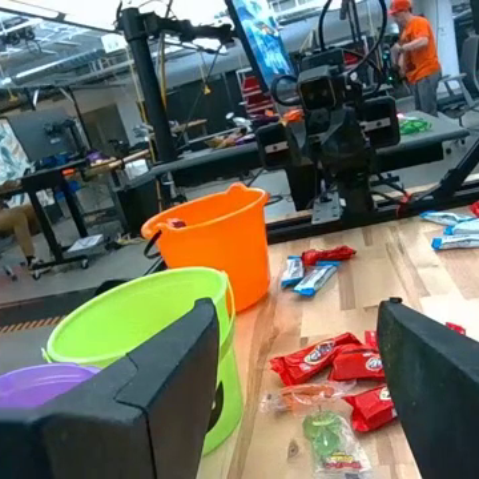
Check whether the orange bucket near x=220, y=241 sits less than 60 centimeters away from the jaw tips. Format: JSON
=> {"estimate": true}
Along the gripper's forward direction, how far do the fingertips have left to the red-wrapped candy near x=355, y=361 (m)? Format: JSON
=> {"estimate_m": 0.218}
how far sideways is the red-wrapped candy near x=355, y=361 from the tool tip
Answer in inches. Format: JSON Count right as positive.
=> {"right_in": 2.8}
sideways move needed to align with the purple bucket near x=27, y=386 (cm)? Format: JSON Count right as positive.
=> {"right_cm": -14.7}
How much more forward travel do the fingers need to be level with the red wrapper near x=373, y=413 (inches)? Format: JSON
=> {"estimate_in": 6.2}
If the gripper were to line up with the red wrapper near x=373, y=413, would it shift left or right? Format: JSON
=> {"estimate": "right"}
